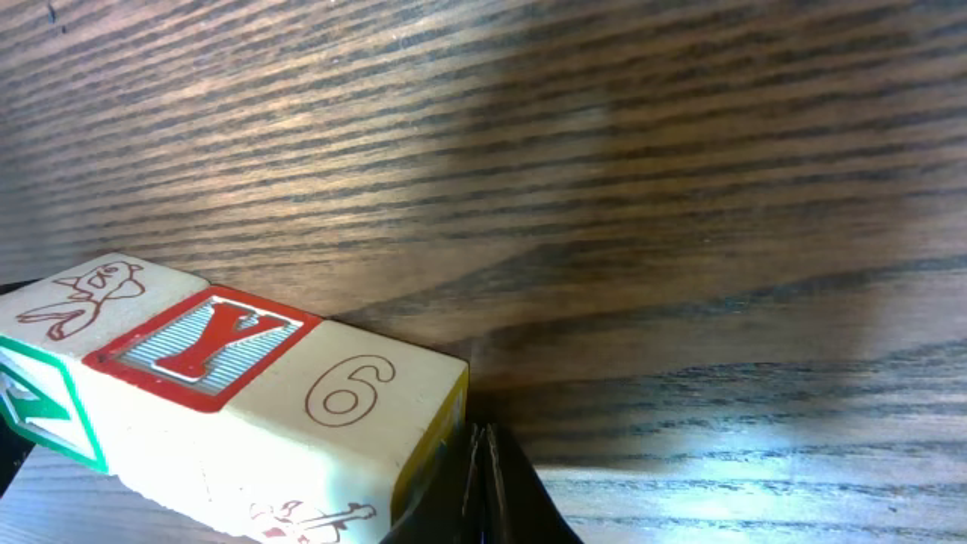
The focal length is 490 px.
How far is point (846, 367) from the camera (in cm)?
6.8
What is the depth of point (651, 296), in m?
0.074
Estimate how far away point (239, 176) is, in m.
0.094
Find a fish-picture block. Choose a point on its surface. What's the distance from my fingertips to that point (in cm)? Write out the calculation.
Where the fingertips would meet: pixel (478, 450), depth ≈ 9.5 cm
Fish-picture block: pixel (274, 417), depth ≈ 7.8 cm
Forward = object depth - fingertip depth = 7.8 - 9.5 = -1.7 cm
Right of the fingertips ≈ -3.3 cm
Down from the fingertips ≈ -1.1 cm
Straight-line distance = sqrt(forward^2 + right^2 + down^2) = sqrt((-1.7)^2 + (-3.3)^2 + (-1.1)^2) = 3.9 cm
